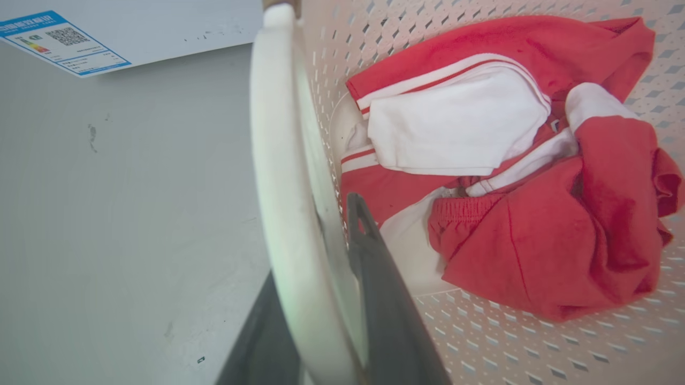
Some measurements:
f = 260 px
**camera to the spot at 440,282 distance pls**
Roughly 226 millimeters.

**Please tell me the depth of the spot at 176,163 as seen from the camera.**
Around 214 millimeters.

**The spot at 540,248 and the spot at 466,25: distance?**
About 176 millimeters.

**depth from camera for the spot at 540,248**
175 millimeters, roughly.

